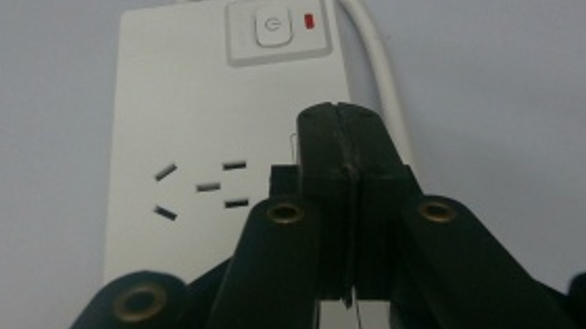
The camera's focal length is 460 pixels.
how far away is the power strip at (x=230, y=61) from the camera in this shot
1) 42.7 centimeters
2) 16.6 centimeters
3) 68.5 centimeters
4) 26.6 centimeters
2) 16.6 centimeters
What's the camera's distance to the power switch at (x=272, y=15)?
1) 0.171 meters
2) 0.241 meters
1) 0.171 meters
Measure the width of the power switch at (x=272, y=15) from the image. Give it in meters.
0.013 meters.
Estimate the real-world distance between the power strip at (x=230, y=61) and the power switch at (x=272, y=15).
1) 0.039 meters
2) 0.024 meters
2) 0.024 meters
